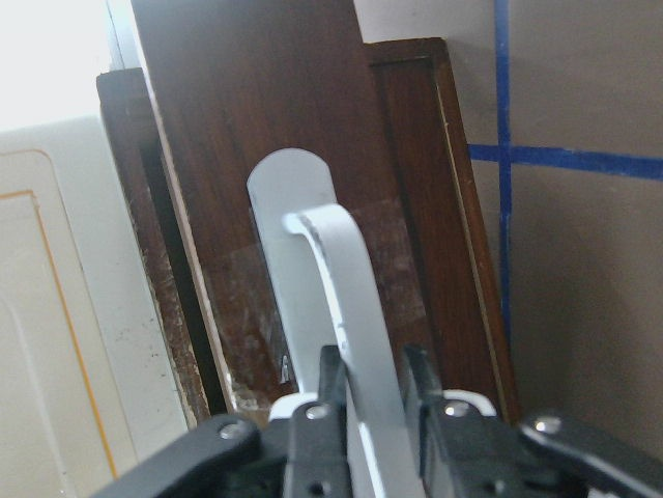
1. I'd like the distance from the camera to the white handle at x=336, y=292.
134 millimetres
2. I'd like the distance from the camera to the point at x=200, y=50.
155 millimetres
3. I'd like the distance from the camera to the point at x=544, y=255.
277 millimetres
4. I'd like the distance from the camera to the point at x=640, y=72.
199 millimetres
